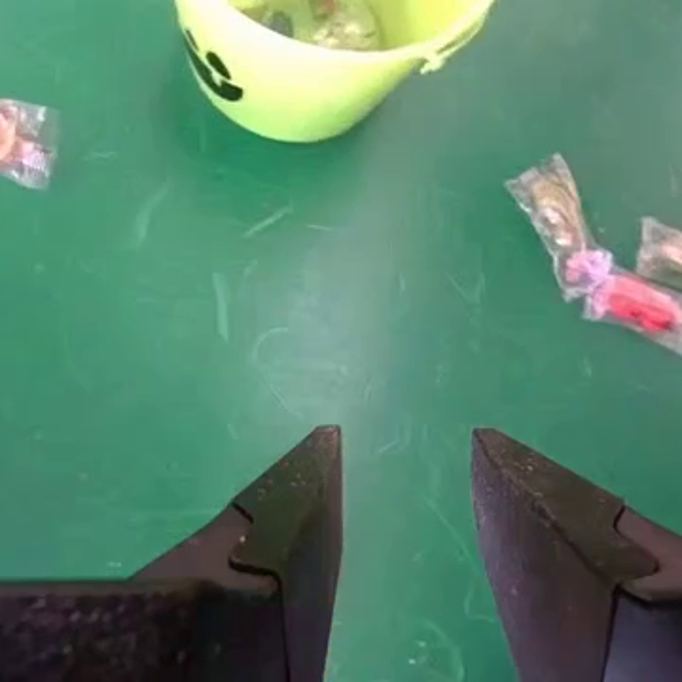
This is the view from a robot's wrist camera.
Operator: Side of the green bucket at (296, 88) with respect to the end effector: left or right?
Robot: left
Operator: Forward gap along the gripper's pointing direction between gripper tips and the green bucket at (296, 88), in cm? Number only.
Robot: 17.1
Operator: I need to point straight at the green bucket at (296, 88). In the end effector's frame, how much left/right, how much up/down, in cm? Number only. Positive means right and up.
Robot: [-3.4, 6.9]
